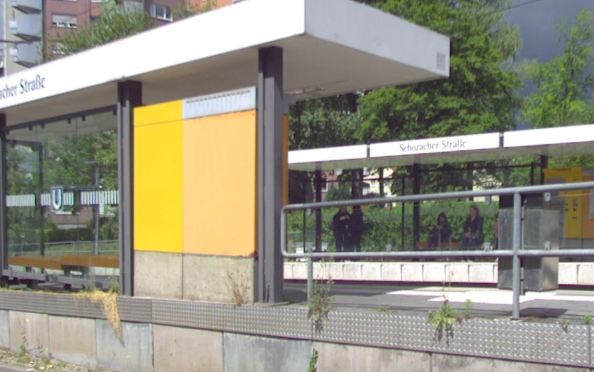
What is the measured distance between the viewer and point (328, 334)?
561cm

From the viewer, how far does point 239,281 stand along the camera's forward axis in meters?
6.47

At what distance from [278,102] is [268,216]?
1.01m

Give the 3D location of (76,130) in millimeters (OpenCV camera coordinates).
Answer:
(-3842, -922, 12276)

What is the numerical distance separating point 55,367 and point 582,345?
21.5ft

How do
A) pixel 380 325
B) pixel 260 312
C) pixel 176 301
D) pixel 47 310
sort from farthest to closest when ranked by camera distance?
pixel 47 310 > pixel 176 301 > pixel 260 312 > pixel 380 325

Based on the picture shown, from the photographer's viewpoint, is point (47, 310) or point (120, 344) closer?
point (120, 344)

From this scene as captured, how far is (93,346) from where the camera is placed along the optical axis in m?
8.21

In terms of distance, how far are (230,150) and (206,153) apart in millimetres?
401

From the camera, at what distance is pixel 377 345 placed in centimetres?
525

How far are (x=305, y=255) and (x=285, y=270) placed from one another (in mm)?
382

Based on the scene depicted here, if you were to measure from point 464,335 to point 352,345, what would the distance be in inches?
41.8

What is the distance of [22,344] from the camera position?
9411 millimetres

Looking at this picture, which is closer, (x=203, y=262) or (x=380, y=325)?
(x=380, y=325)

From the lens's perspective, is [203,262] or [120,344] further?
[120,344]

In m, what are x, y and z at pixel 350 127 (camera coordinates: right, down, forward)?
(2.85, -3.01, 36.63)

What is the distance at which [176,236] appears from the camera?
7.19 metres

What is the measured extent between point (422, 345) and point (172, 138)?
3.61 metres

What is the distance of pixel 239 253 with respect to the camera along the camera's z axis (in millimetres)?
6492

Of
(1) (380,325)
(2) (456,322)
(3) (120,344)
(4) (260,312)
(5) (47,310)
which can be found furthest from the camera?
(5) (47,310)

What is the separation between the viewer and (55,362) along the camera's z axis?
28.7ft

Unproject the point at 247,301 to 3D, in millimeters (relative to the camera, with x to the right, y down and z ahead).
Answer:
(-465, 1060, 6380)

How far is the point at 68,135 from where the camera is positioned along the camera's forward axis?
1288 cm
